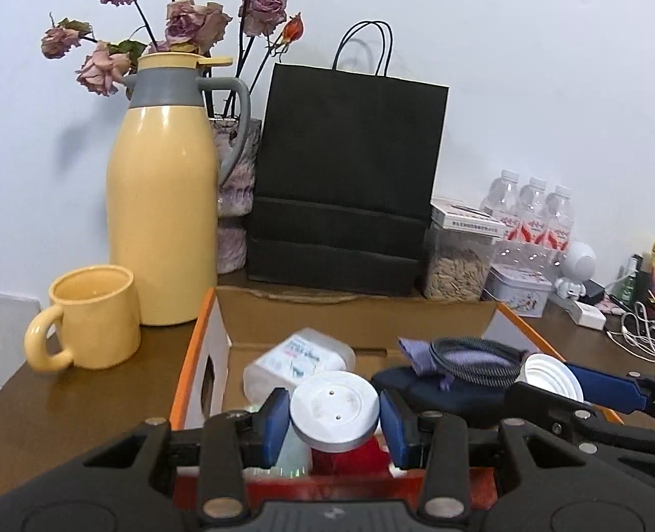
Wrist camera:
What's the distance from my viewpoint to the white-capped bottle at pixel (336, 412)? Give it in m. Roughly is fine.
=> 0.13 metres
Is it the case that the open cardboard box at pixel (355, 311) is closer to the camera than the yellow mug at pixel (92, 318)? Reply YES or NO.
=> NO
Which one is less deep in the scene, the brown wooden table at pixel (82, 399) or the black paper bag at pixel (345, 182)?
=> the brown wooden table
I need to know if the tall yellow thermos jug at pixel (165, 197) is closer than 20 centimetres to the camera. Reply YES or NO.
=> NO
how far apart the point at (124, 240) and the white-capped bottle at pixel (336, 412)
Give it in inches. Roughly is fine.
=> 13 inches
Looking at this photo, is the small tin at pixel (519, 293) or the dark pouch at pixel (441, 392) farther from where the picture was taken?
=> the small tin
